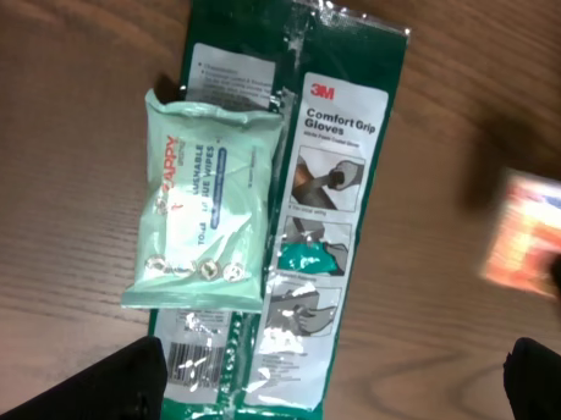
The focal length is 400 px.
Q: Relative move from jaws to the long dark green glove pack @ (298, 59)?
A: left: 2.2cm, then up: 5.4cm, then forward: 19.9cm
Q: Homework: in the wrist camera image, how far above or below the gripper axis is the pale green wipes pack @ (212, 144)?
A: up: 1.2cm
Q: If I wanted my jaws lined up with the pale green wipes pack @ (212, 144), how far would I slide sideways?
A: left: 6.9cm
Q: From the wrist camera view, how far is the red packet from the fingertips?
A: 20.3cm
Q: If we only count the gripper's forward direction, how far is the pale green wipes pack @ (212, 144) from the fingertips?
A: 15.0cm
